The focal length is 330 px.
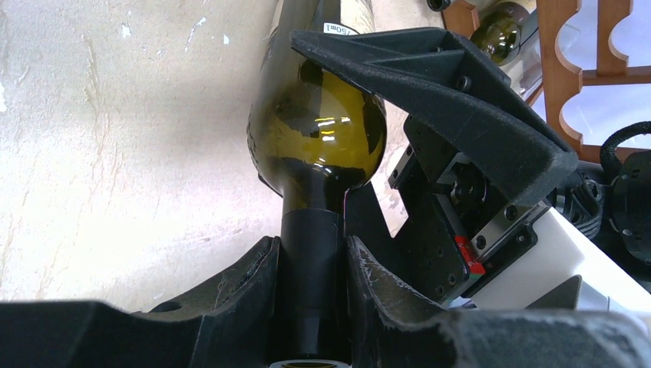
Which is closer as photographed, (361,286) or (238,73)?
(361,286)

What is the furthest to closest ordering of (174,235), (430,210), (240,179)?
(240,179) > (174,235) > (430,210)

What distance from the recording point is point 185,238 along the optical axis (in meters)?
0.276

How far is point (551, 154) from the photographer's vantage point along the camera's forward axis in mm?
100

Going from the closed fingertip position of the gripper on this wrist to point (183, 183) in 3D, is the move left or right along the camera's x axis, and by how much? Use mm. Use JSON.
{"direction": "left", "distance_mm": 111}

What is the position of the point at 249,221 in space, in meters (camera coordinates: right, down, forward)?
(-0.076, 0.033, 0.312)

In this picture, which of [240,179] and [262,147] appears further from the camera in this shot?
[240,179]

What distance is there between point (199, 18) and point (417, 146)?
193mm

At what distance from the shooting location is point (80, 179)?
22.2cm

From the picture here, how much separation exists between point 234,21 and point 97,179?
15.9 cm

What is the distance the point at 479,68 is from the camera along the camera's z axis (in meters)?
0.138

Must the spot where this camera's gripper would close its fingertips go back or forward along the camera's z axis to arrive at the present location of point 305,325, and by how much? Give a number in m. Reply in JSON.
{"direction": "back", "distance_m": 0.038}

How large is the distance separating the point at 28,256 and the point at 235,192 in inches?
5.72

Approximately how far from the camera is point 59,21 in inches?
7.86

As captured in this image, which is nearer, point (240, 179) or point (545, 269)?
point (545, 269)

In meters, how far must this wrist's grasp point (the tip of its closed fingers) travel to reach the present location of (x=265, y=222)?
0.184

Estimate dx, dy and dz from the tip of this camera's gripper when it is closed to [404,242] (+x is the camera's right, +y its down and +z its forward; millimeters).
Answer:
(51, 7, 41)

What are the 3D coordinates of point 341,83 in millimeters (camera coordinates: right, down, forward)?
(5, -47, 151)

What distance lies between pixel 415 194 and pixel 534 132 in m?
0.107

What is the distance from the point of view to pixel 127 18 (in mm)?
221

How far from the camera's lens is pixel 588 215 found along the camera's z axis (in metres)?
0.161

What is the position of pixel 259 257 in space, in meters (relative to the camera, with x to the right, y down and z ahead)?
(-0.025, 0.024, 0.114)

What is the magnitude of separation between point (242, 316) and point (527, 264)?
118mm

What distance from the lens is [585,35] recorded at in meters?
0.536

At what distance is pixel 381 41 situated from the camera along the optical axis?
0.160 meters

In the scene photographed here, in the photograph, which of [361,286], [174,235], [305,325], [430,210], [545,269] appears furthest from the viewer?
[174,235]

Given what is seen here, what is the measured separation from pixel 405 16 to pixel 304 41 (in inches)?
11.89
